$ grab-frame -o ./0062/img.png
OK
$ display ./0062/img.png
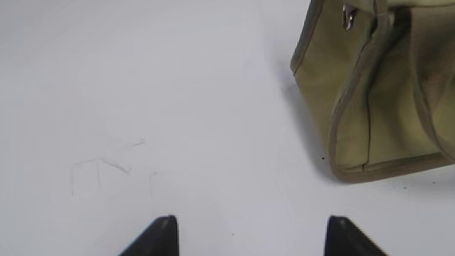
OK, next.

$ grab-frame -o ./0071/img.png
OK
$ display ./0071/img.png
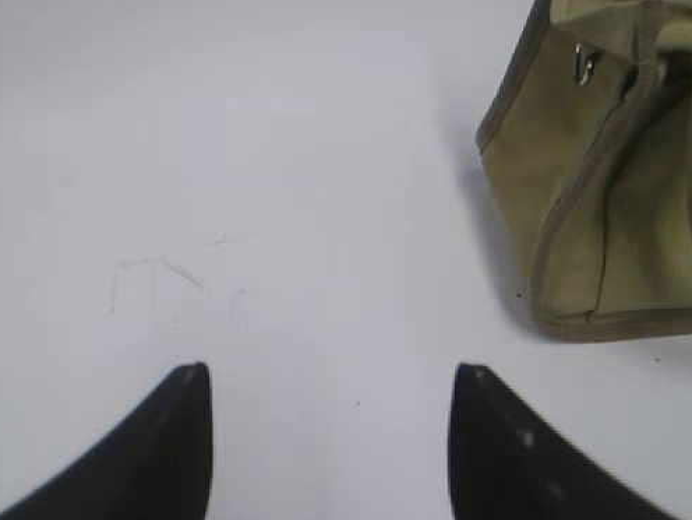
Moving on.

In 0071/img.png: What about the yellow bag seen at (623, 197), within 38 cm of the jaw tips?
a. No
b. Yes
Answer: b
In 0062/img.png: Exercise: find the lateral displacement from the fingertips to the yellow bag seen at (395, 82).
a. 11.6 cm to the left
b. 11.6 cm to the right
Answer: b
